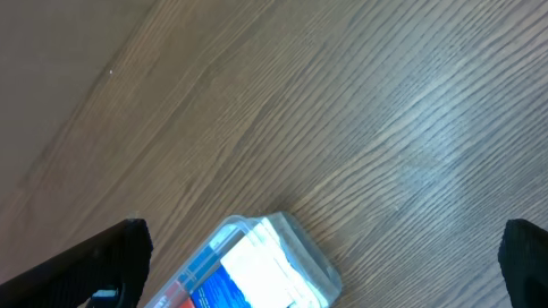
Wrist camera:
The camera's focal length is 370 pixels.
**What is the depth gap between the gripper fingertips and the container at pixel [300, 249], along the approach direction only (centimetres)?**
22.3 centimetres

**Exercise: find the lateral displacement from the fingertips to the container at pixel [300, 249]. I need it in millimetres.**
23 millimetres to the left

